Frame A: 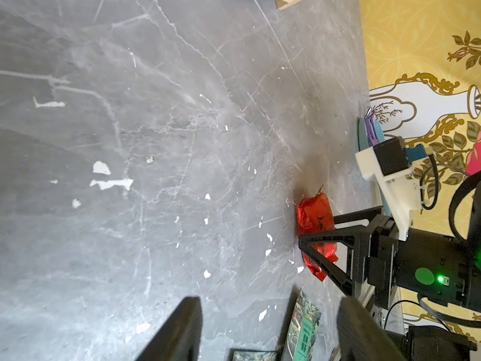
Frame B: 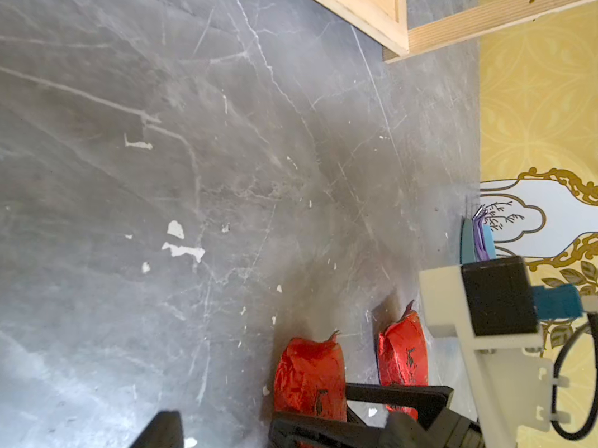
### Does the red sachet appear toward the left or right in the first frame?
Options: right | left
right

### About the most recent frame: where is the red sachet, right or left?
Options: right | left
right

